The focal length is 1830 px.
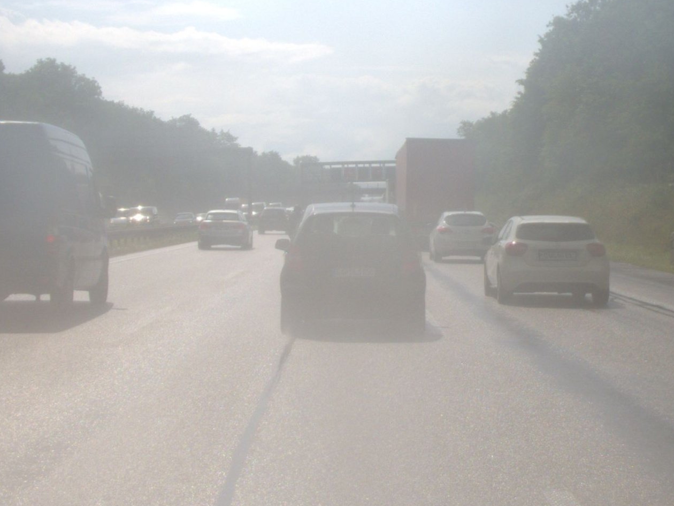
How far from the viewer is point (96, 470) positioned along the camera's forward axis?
10674 mm

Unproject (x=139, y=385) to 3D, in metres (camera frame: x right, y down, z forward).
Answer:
(-1.66, 1.10, 15.45)

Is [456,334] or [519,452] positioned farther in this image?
[456,334]

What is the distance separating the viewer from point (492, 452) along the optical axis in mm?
11393

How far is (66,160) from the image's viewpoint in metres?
24.2

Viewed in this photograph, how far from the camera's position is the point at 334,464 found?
35.9 feet

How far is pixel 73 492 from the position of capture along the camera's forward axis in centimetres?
959

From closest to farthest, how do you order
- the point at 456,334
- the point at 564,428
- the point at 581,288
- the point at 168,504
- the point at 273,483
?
the point at 168,504 → the point at 273,483 → the point at 564,428 → the point at 456,334 → the point at 581,288

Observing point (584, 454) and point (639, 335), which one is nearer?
point (584, 454)

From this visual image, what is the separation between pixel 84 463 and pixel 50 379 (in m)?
4.83

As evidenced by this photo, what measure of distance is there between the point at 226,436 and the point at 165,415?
152cm

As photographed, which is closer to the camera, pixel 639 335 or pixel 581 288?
pixel 639 335

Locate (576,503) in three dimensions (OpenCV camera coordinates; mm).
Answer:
(1227, 1272, 9394)

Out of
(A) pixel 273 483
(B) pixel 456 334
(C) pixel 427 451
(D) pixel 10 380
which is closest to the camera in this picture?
(A) pixel 273 483

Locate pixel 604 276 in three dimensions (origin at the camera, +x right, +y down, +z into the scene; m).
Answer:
(4.14, 0.36, 28.34)

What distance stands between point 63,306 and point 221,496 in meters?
15.0

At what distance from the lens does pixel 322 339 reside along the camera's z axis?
20453 mm

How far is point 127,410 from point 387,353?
586cm

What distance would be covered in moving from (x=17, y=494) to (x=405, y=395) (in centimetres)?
557

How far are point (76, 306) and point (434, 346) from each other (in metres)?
6.04

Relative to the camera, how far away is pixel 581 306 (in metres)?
27.9

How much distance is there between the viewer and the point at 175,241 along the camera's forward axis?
70907 millimetres

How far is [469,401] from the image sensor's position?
46.8 ft
